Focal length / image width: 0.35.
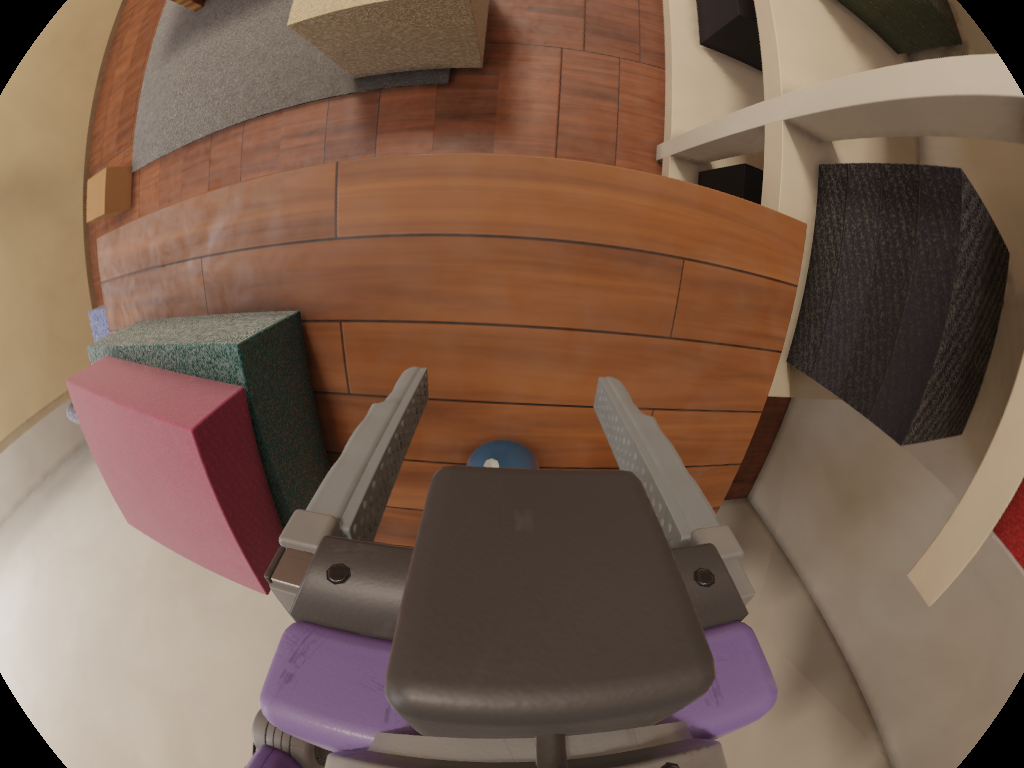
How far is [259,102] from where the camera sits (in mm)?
669

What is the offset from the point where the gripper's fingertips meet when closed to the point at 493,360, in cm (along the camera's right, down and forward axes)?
(-1.6, -2.1, 12.4)

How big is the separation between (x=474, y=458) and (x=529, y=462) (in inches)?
1.94

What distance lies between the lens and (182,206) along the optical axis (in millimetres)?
214

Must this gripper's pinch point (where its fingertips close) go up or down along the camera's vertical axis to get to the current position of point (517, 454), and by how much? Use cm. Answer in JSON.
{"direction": "down", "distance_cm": 6.0}

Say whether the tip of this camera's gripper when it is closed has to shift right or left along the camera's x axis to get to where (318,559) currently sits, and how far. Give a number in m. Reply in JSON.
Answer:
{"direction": "left", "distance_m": 0.036}

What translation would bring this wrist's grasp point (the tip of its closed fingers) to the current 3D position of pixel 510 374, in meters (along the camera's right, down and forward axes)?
(-0.002, -0.010, 0.129)

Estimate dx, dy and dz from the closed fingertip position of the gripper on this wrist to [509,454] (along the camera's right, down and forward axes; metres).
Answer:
(-0.003, 0.059, 0.133)

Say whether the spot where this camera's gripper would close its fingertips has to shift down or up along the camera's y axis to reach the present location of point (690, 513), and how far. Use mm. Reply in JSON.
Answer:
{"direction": "down", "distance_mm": 33}

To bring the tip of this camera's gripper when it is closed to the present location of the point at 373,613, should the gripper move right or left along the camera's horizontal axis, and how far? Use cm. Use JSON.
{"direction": "left", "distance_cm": 2.3}

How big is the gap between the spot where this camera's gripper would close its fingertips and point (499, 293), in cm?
12.4

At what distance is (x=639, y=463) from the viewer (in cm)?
11.0

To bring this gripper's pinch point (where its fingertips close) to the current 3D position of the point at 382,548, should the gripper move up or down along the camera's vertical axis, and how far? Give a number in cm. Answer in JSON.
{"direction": "down", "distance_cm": 2.9}

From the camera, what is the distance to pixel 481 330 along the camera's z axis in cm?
28.1

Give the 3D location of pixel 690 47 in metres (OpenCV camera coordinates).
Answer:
(0.498, -0.939, 0.575)

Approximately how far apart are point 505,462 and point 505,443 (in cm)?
2.8

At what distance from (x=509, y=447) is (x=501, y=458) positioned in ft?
0.060

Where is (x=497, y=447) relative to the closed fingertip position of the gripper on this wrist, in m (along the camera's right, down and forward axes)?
(-0.013, 0.054, 0.142)

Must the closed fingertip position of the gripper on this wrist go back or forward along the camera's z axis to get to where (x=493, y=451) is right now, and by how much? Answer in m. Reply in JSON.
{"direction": "forward", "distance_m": 0.137}

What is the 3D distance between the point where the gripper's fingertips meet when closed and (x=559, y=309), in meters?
0.128
